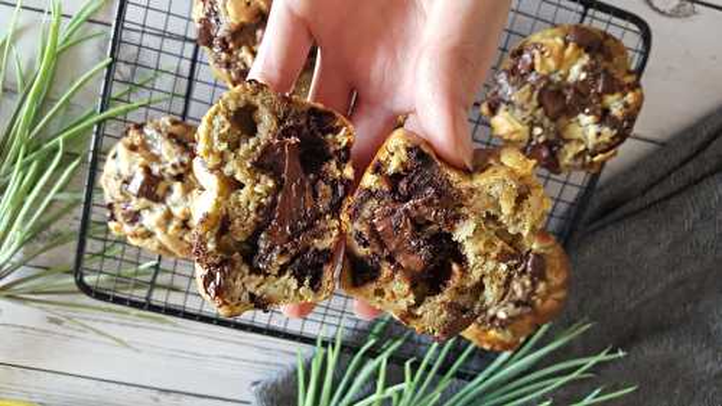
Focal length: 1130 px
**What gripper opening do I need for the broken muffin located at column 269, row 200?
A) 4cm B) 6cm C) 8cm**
B)

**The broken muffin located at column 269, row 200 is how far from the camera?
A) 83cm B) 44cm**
B)

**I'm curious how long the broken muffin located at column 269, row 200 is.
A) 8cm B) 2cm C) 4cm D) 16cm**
A)

